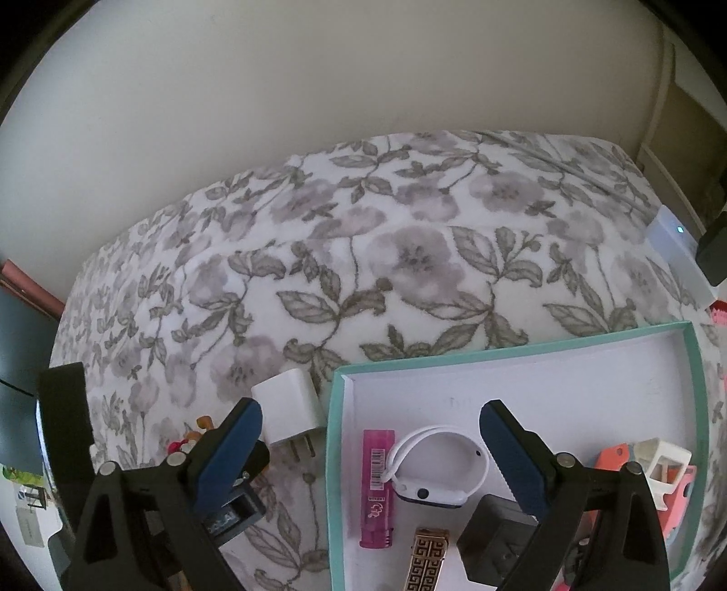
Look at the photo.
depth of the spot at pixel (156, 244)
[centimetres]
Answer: 34.4 cm
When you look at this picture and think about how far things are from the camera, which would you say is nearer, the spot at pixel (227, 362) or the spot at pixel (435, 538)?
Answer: The spot at pixel (435, 538)
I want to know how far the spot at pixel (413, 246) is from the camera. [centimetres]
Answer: 21.4 cm
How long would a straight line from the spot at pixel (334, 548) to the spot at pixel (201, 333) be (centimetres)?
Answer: 22.5 cm
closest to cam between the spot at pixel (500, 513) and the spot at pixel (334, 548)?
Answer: The spot at pixel (500, 513)
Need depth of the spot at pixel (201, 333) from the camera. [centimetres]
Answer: 24.3 cm
